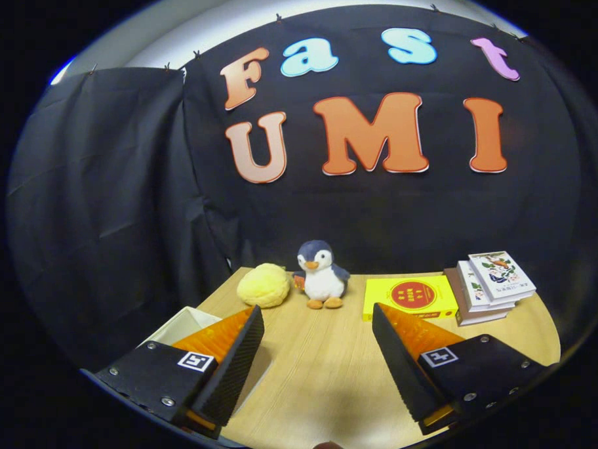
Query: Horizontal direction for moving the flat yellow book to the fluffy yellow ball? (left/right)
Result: left
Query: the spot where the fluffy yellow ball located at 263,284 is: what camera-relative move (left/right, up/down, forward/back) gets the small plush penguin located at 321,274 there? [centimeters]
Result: left 17.2 cm; down 4.1 cm; back 0.1 cm
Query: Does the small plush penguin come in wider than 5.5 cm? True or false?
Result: true
